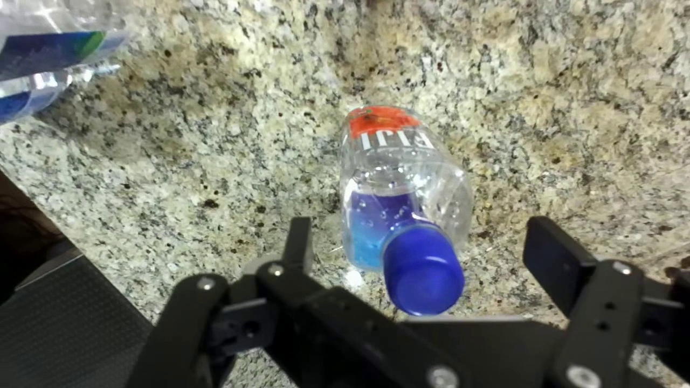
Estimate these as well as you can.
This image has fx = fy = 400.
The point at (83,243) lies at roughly 13.6 inches from the camera.
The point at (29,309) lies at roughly 57.2 inches from the camera.
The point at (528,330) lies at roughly 3.7 inches from the camera.
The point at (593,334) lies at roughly 3.2 inches from the camera.
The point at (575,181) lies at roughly 13.0 inches from the camera.
